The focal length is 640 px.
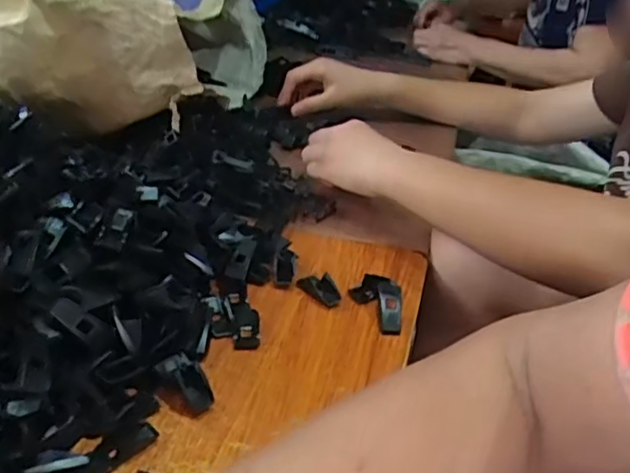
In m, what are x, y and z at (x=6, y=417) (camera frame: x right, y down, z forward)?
(-0.167, 0.098, 0.345)

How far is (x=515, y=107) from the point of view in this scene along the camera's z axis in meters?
0.92

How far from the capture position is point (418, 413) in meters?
0.28

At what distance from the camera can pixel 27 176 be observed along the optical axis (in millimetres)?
446

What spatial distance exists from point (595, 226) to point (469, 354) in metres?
0.18

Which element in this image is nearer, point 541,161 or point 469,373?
point 469,373

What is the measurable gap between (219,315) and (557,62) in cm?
97.9

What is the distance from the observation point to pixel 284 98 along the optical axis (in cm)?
90.3

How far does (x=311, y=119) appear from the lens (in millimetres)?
888

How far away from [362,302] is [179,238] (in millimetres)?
155

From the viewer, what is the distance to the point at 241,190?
62.8 cm

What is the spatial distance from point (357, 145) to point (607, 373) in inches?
15.68

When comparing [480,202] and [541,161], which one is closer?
[480,202]

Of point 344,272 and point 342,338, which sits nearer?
point 342,338

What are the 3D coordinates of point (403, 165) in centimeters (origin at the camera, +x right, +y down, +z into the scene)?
(8.0, -6.5, 58.2)

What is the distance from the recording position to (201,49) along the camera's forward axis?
3.476 ft

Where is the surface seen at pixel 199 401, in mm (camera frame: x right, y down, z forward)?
(-73, 104, 404)

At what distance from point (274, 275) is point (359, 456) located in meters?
0.27

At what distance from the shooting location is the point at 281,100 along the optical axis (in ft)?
2.99

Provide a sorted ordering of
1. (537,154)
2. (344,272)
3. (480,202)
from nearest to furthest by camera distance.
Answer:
(480,202)
(344,272)
(537,154)

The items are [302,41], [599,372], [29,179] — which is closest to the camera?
[599,372]

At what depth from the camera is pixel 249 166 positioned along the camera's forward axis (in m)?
0.65

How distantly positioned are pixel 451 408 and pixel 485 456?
29 mm
